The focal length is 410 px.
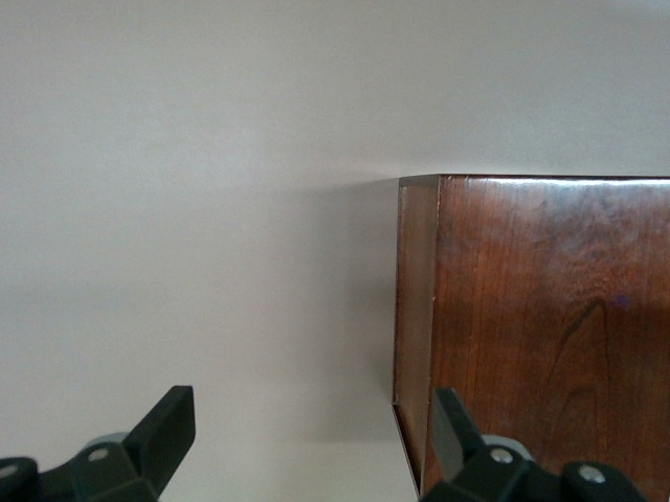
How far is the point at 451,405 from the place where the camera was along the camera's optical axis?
0.131 metres

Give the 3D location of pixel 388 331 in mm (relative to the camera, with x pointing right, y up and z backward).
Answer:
(75, -113, -605)

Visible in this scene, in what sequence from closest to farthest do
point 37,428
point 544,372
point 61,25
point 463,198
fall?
point 463,198, point 544,372, point 61,25, point 37,428

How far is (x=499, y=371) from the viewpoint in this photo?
0.390 metres

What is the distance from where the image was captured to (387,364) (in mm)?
614

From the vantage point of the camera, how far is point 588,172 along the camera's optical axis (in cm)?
57.1

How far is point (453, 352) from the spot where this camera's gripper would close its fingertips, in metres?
0.254

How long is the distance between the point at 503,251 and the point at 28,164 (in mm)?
618

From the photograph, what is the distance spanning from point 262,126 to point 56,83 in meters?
0.279

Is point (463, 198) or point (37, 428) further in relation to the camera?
point (37, 428)

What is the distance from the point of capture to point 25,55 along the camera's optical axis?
20.90 inches

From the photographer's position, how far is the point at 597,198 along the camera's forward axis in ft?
1.192

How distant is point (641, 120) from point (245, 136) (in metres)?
0.549

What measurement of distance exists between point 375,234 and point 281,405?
298 millimetres

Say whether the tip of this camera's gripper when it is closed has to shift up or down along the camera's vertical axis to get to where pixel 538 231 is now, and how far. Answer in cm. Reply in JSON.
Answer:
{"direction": "up", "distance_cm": 8.4}

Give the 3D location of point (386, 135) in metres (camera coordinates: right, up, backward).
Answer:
(0.066, 0.165, -0.556)

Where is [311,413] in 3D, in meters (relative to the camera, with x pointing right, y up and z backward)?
(-0.041, -0.244, -0.625)

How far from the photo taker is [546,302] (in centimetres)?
37.9

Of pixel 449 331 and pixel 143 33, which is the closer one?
pixel 449 331

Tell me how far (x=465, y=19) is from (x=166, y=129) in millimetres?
425

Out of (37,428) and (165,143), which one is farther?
(37,428)

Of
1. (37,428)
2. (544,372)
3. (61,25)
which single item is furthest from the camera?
(37,428)

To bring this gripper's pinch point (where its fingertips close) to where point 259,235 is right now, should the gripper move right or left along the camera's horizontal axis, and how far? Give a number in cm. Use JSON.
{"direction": "left", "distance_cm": 10.2}

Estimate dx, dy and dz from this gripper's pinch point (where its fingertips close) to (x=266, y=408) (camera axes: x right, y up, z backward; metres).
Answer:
(-0.100, -0.173, -0.458)

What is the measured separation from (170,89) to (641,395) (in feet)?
2.146

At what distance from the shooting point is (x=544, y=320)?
1.253 ft

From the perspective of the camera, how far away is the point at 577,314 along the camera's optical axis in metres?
0.382
